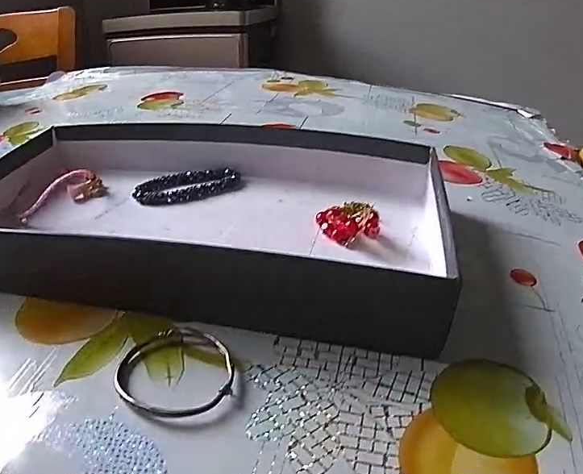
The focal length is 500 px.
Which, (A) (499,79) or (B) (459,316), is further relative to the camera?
(A) (499,79)

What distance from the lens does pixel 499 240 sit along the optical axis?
0.997 ft

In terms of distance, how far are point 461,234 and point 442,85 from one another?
125.0 centimetres

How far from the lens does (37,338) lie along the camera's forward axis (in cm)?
20.4

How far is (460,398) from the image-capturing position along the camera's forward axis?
18.3 cm

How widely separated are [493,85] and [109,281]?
143.3 cm

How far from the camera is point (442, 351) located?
208mm

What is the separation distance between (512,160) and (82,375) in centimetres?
42.8

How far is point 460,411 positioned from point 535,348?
0.211 ft

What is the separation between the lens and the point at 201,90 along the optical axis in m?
0.626

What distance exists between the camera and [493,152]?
46.7 cm

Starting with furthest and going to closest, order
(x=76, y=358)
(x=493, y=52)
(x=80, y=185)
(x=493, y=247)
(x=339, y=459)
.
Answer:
(x=493, y=52) → (x=80, y=185) → (x=493, y=247) → (x=76, y=358) → (x=339, y=459)

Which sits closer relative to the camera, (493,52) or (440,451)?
(440,451)

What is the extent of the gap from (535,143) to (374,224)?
1.209 feet

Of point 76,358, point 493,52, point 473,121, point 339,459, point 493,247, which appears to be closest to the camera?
point 339,459

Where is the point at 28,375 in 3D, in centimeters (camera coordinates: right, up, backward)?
(-11.1, -5.5, -18.3)

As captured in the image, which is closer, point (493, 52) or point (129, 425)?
point (129, 425)

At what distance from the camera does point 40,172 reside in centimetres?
35.3

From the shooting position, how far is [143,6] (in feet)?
4.799

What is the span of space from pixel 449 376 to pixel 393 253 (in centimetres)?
9.2

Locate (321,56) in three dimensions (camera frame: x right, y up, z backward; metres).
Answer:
(0.100, 0.560, -1.464)

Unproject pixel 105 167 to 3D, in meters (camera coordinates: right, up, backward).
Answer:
(-0.143, 0.060, -0.371)

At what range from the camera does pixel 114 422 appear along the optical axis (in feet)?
0.541
